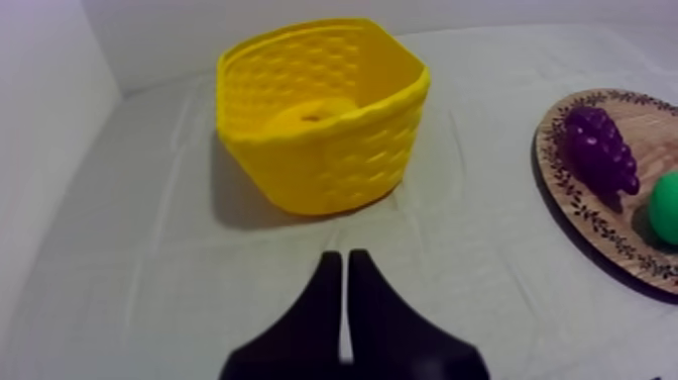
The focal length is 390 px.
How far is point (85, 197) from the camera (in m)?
0.489
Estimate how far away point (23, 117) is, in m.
0.414
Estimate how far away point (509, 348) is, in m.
0.255
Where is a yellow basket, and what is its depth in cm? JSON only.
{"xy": [323, 82], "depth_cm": 50.1}
